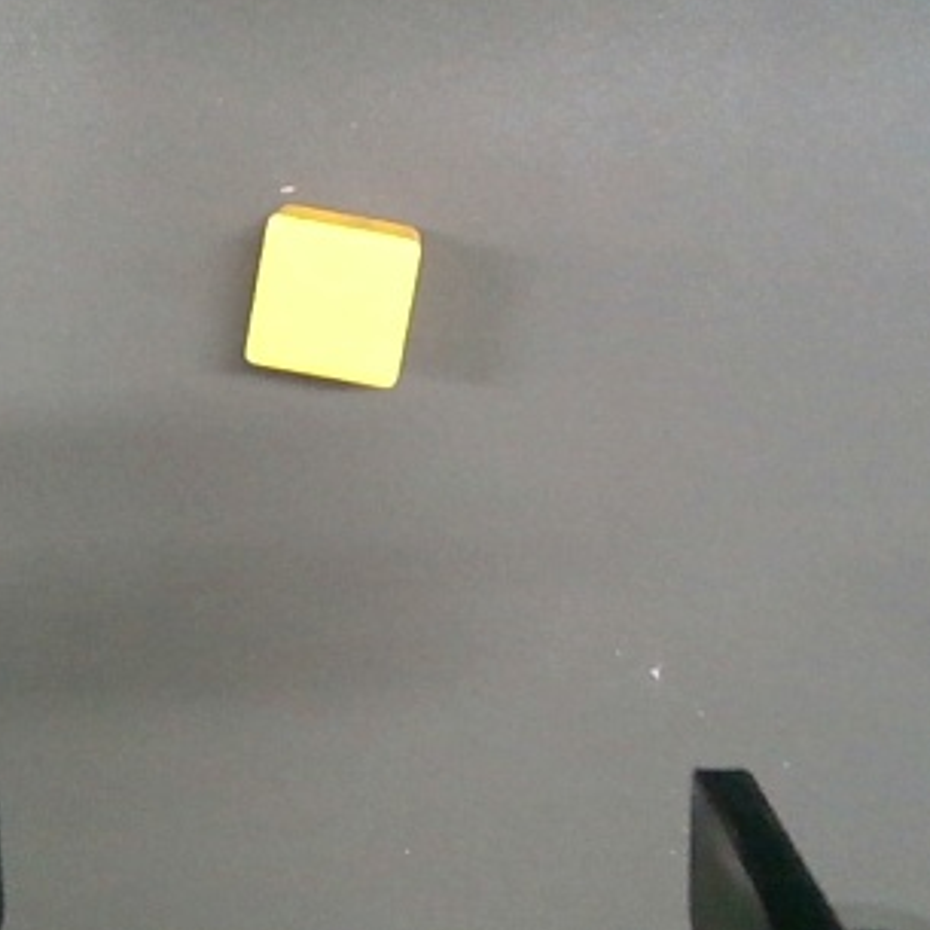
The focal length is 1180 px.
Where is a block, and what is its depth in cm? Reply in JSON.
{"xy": [339, 275], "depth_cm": 37.7}
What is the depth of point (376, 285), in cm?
37.8
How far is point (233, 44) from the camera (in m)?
0.410
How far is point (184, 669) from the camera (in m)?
0.460
